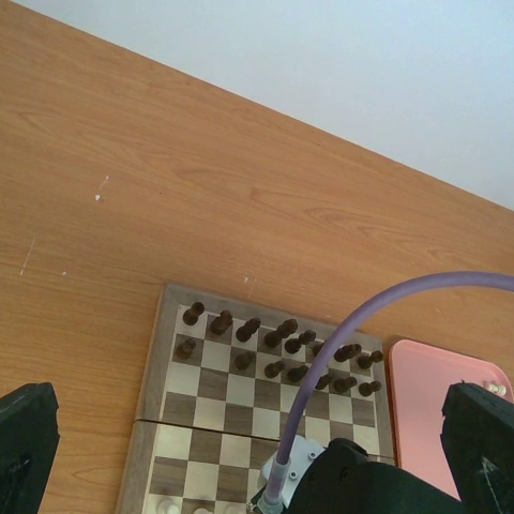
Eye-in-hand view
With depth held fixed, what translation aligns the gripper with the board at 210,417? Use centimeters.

3.9 centimetres to the left; 24.0 centimetres down.

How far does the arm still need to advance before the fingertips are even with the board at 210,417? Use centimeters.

Roughly 23.4 centimetres.

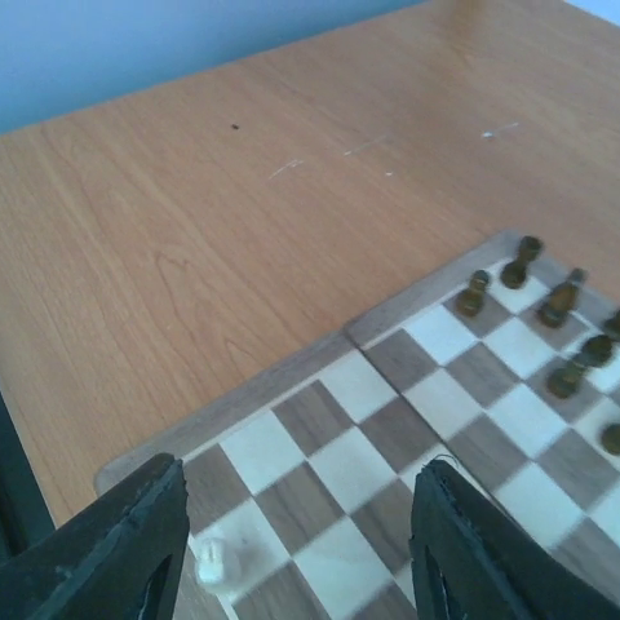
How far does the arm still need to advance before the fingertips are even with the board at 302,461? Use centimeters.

Roughly 10.9 centimetres.

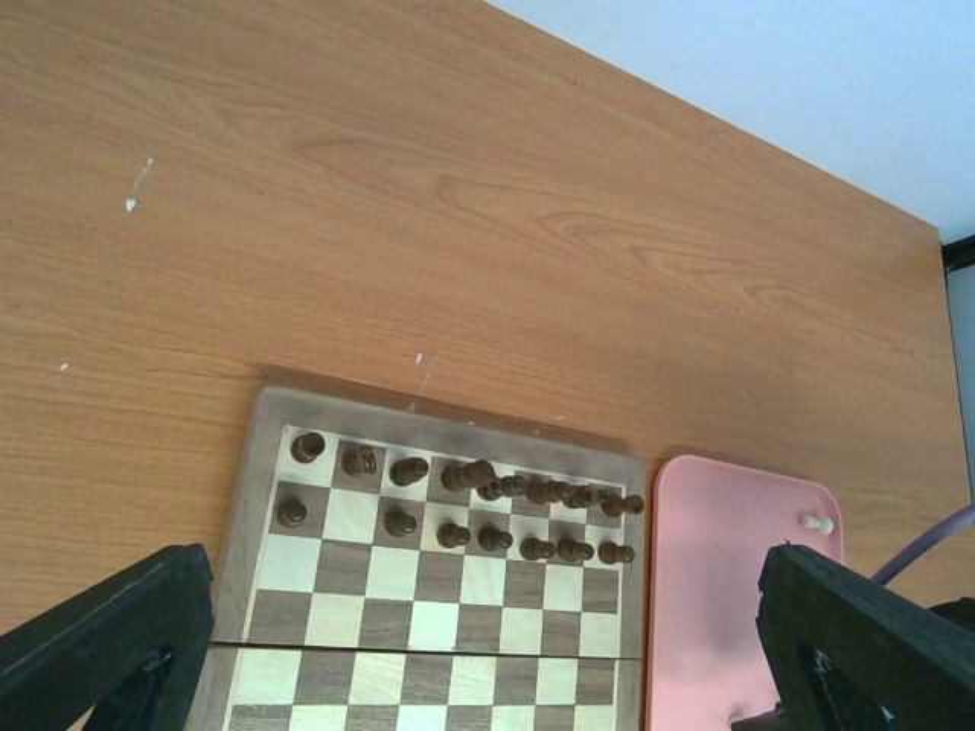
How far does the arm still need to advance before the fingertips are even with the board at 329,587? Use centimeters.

Roughly 18.6 centimetres.

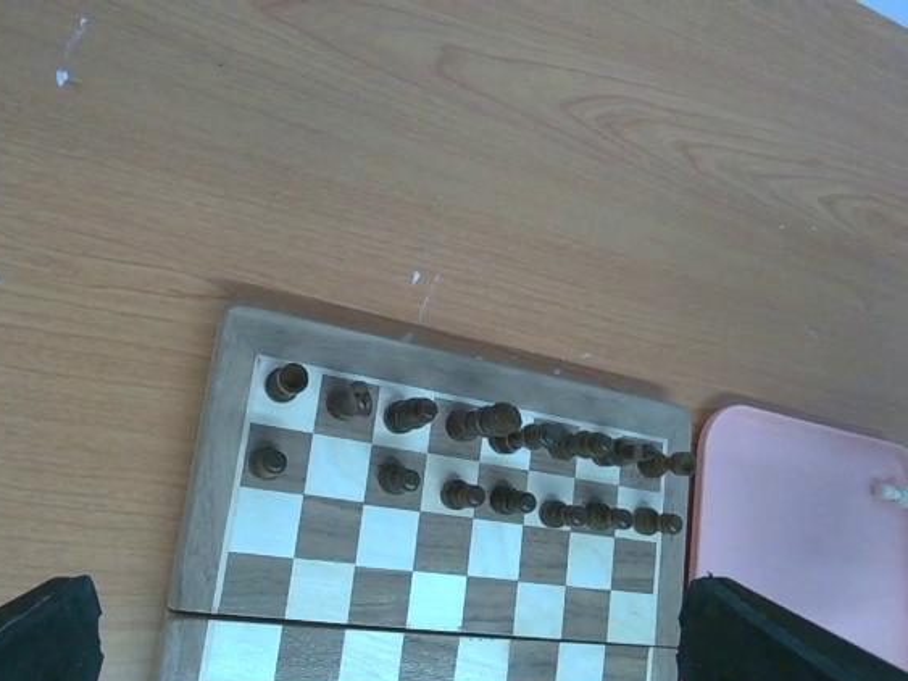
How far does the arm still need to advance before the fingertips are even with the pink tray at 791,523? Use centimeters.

Roughly 28.6 centimetres.

